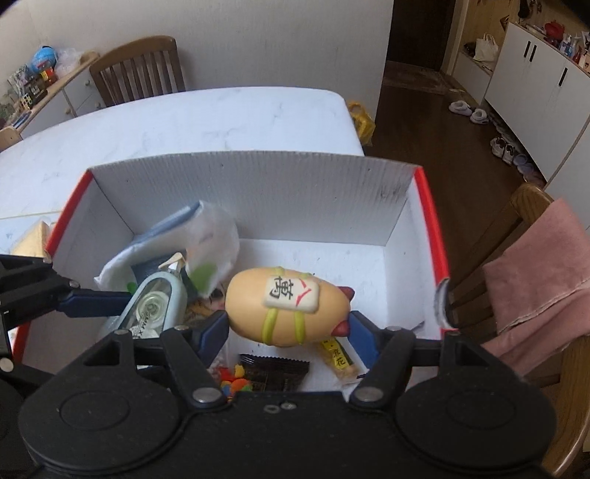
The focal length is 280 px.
Quick one: is the tan egg-shaped toy under 2 cm wide?
Answer: No.
Work out which of the yellow packet near [337, 357] and the wooden chair is closer to the camera. Tell me briefly.
Answer: the yellow packet
The tan egg-shaped toy — how long is it in cm? Tell me briefly.
Answer: I'd say 6.4 cm.
Judging from the image, how far is the dark snack packet near [273, 372] from the dispenser near [155, 306] in cm? Tell me briefly.
Answer: It's about 9.6 cm.
Is the table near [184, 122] nearer the camera than the dispenser, or is it the reverse? Tell me briefly.
Answer: That would be the dispenser.
